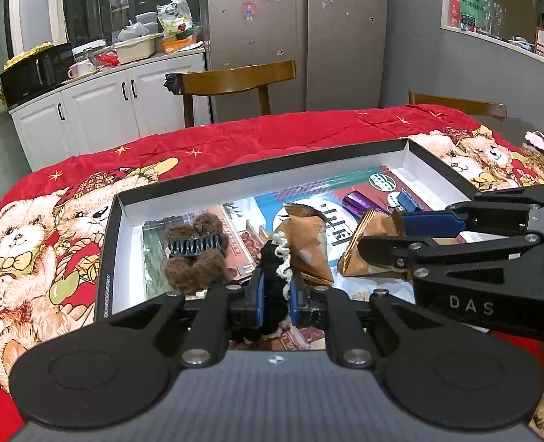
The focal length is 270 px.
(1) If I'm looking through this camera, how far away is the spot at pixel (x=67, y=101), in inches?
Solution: 45.3 inches
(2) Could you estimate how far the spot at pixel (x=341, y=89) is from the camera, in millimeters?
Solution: 1268 millimeters
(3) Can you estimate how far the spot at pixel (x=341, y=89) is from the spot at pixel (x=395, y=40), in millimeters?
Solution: 443 millimeters
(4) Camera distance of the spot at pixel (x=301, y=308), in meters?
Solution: 0.102 meters
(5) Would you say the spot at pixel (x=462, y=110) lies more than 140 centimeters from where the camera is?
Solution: no
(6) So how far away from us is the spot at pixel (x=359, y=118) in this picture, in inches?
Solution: 17.0 inches
